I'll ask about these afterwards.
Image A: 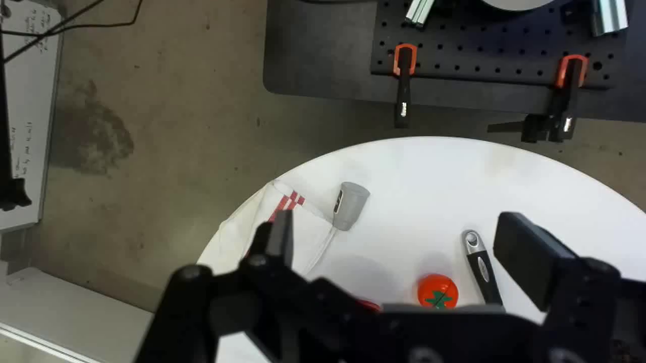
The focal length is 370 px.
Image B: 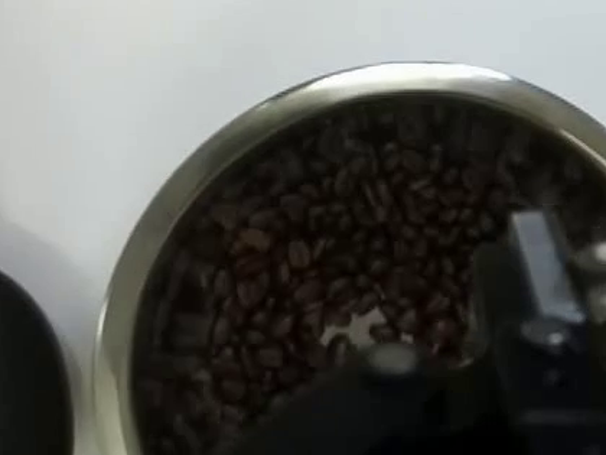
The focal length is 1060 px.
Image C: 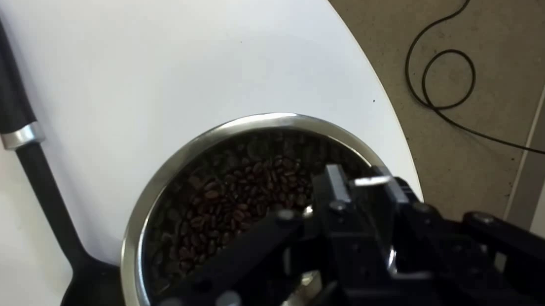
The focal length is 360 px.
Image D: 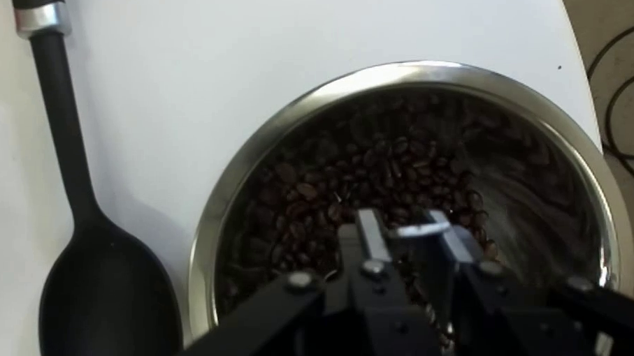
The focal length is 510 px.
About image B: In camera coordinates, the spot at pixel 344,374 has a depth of 0.120 meters.
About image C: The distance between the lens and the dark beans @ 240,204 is 0.221 meters.
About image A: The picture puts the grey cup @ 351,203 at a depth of 0.583 meters.
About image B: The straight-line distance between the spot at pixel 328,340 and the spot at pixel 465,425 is 0.273 meters.
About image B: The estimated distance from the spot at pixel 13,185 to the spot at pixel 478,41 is 0.178 meters.
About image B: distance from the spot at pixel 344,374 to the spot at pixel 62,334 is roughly 0.296 meters
